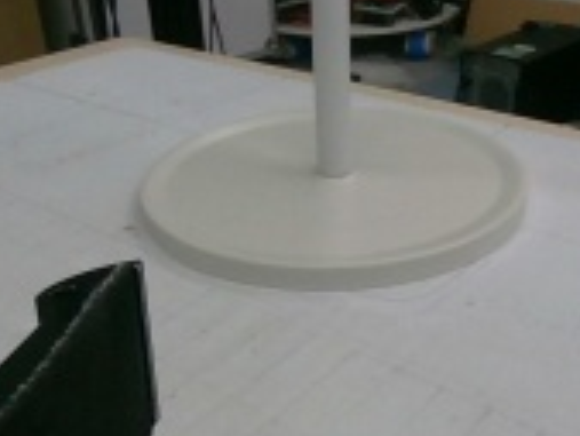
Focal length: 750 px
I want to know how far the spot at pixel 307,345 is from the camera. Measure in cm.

The spot at pixel 307,345 sits about 29.2 centimetres away.

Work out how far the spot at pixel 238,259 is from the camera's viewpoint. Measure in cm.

The depth is 33.6 centimetres.

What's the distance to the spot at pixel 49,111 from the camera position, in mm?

It's about 570 millimetres away.

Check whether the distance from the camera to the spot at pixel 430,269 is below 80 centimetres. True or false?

true

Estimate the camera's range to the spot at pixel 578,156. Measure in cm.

About 44.5 centimetres from the camera.

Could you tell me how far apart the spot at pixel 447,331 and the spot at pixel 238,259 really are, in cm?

Just about 10.0 centimetres.

